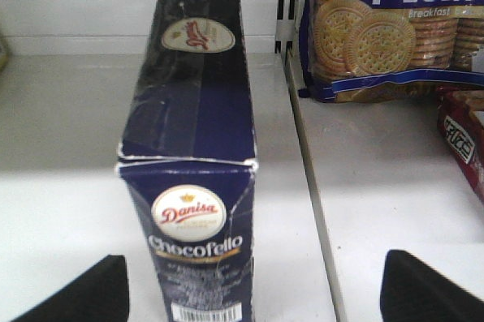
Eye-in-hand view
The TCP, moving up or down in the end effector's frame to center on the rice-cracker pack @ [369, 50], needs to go 0.054 metres up.
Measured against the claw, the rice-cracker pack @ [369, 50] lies right.
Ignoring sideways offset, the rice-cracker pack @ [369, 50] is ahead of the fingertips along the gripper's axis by 0.227 metres.
